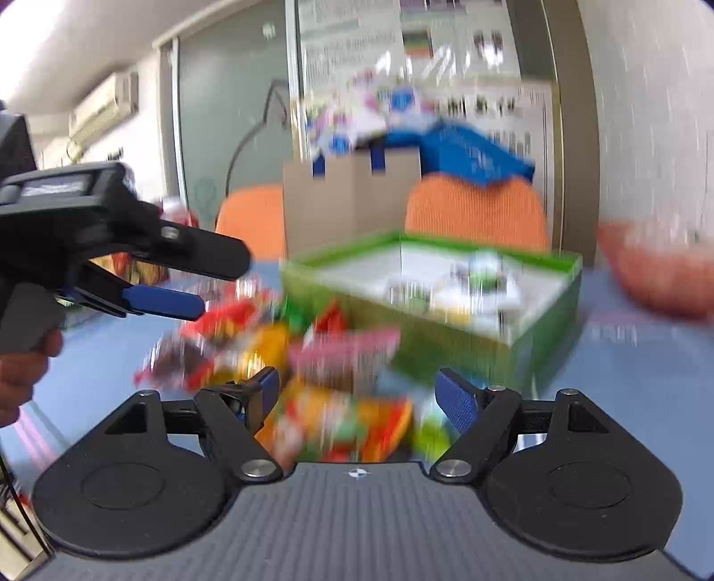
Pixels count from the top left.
**What is the direct line distance between the point at (185,387) and the orange packet located at (343,424)? Answer in a sentence.**
The distance of the point at (185,387) from the orange packet located at (343,424) is about 0.169 m.

**Which lies at the greater depth: the green box located at (469,344) or the point at (159,112)? Answer in a sentence.**
Of the green box located at (469,344) and the point at (159,112), the more distant from the viewpoint is the point at (159,112).

**What is the distance between the camera and the point at (550,344)? Answer in a sentence.**
Along the camera's viewing axis, the point at (550,344) is 0.249 m out.

